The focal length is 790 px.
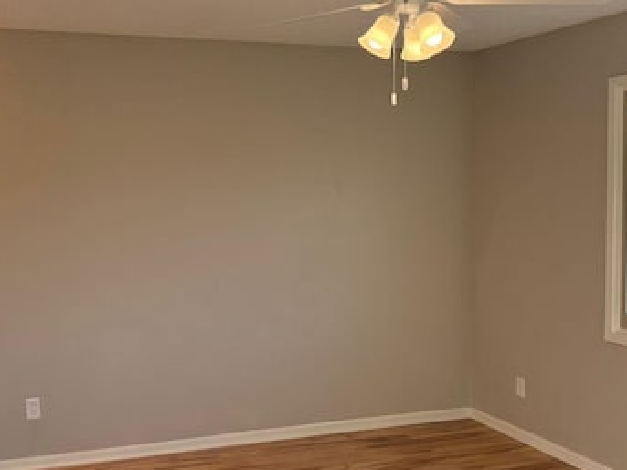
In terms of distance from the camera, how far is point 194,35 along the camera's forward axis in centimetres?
462

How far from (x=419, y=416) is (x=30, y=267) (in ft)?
8.88

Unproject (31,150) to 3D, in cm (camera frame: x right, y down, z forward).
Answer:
(-159, -47, 445)

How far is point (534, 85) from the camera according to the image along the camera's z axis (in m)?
4.80

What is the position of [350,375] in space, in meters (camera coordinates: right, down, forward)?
(0.24, 0.92, 5.21)

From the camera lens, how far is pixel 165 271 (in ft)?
15.6

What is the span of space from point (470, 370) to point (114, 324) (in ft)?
8.01

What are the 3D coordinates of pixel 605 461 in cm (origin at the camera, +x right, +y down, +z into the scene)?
(159, 123, 434)

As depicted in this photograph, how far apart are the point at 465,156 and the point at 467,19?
1.41 m

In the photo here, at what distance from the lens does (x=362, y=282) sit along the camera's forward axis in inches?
205

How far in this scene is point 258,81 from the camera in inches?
192

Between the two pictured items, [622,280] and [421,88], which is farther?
[421,88]

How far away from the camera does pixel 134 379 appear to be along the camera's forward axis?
186 inches

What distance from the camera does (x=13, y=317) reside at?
4.49 meters

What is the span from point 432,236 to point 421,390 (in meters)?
1.04

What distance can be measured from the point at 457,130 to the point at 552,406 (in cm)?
189

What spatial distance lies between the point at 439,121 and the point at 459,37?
0.73 meters

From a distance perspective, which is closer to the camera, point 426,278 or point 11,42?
point 11,42

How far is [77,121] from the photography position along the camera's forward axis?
4.53 meters

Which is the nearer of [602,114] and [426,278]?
[602,114]

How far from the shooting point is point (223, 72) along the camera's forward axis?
15.8 ft
